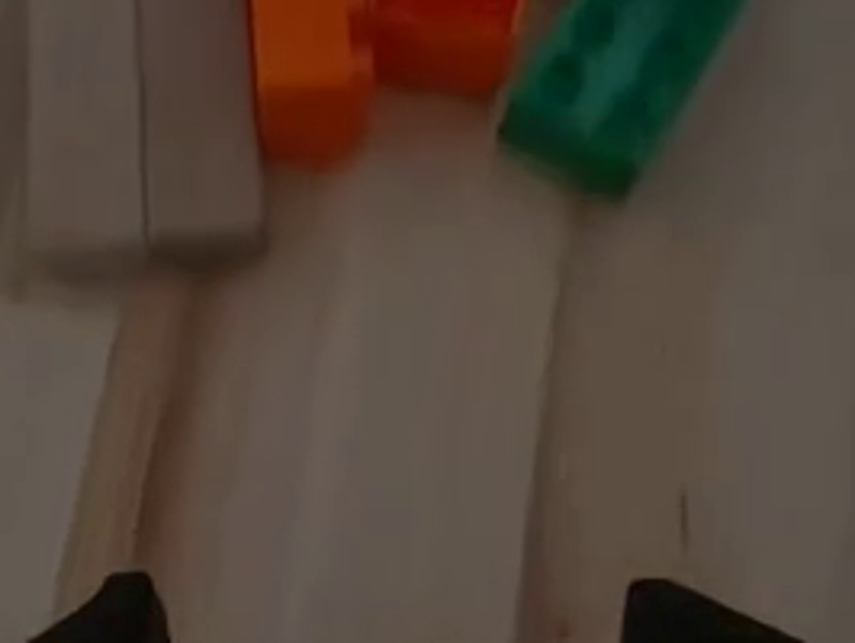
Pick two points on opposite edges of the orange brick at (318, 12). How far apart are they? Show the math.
Physical size ≈ 2.2 cm
Edges: (252, 18), (358, 10)
Size in pixels = sqrt((358 - 252)^2 + (18 - 10)^2) = 106 px
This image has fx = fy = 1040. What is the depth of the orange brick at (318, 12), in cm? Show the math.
Depth = focal length * physical size / size in pixels = 1040 * 2.2 / 106 = 21.6 cm
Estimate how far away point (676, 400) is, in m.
0.222
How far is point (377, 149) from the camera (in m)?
0.237
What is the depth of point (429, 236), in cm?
23.2
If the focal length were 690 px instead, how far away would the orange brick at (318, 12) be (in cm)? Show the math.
Depth = focal length * physical size / size in pixels = 690 * 2.2 / 106 = 14.3 cm
